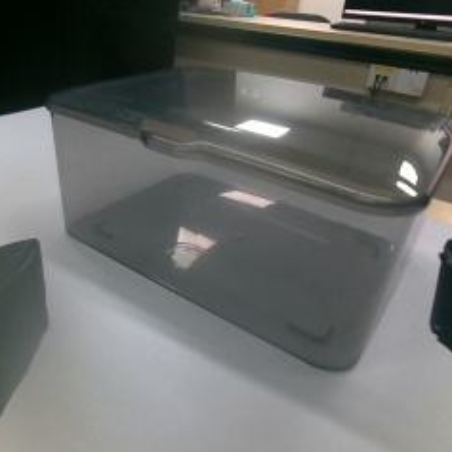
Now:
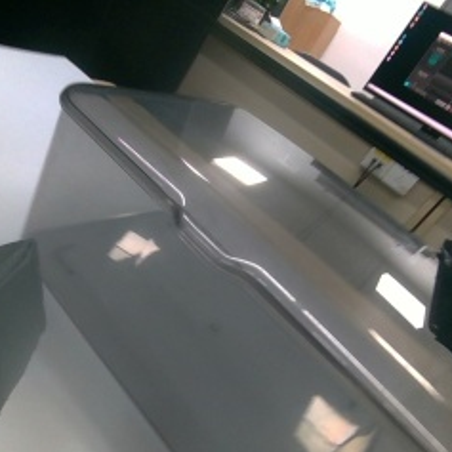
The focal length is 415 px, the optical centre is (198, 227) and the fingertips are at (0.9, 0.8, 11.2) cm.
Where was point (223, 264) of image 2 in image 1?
[184, 153]
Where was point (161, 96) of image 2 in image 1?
[136, 77]
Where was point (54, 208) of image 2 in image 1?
[80, 196]
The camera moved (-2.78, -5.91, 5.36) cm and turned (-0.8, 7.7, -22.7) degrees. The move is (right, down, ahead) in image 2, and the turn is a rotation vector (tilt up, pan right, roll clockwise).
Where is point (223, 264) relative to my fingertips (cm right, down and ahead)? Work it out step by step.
Same point in image 1: (184, 153)
Lens distortion: small
With the camera's turn undone = (184, 153) rotated by (0.8, -7.7, 22.7) degrees = (160, 136)
Disparity in y = 136 − 264 = -128 px
Pixels from centre = 136 − 227 = -91 px
Depth = (focal length × move down − pixels from centre × move ahead) ÷ disparity = (415 × (-5.91) − (-91) × 5.36) ÷ (-128) = (-2452.65 − (-487.76)) ÷ (-128) = -1964.89 ÷ (-128) = 15.4 cm
Right of the camera = (x − centre x) × depth ÷ focal length = (223 − 198) × 15.4 ÷ 415 = 0.9 cm
Down from the camera = (y − centre y) × depth ÷ focal length = (264 − 227) × 15.4 ÷ 415 = 1.4 cm
Offset = (right, down, depth) − fingertips = (0.9, 1.4, 15.4) − (0.9, 0.8, 11.2) = (0.0, 0.6, 4.2) cm
Is that point where the fingertips would close? no
